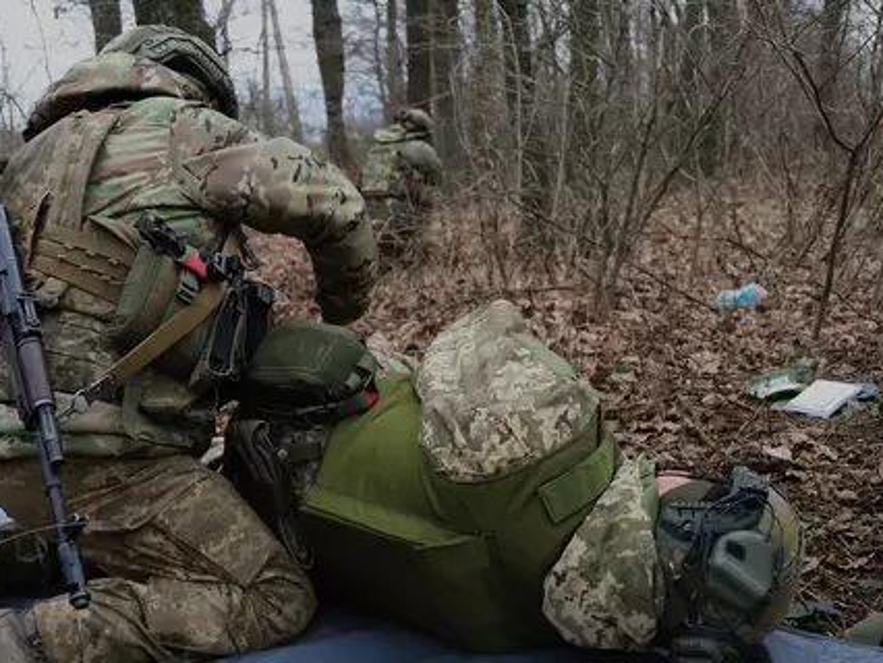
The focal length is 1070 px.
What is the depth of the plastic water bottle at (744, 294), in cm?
647.7
